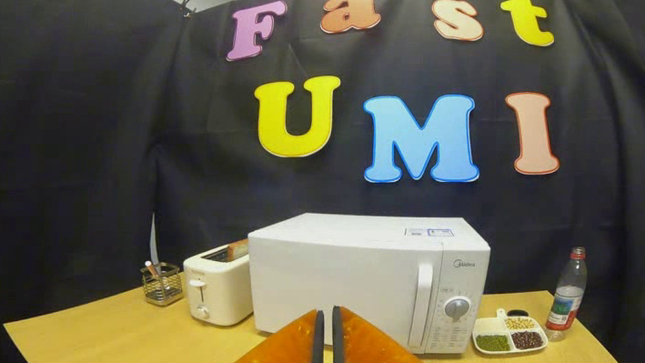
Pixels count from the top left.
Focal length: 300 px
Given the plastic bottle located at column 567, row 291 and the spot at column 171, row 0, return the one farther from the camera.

The spot at column 171, row 0 is deeper.

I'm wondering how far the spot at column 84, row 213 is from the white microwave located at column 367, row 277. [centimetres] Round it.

I'd say 99 cm.

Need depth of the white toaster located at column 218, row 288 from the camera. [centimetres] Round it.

Around 52 cm.

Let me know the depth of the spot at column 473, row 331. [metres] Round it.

Roughly 0.45 m.

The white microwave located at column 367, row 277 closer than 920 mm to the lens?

Yes

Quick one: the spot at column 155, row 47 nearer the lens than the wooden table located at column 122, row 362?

No

